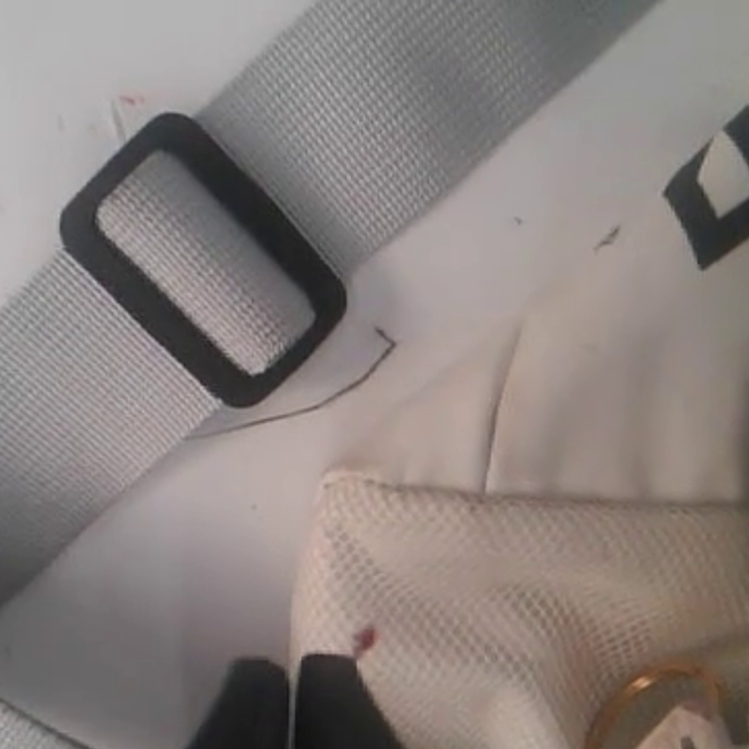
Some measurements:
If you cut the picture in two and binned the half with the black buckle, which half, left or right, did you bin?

left

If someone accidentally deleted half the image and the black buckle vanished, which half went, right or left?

left

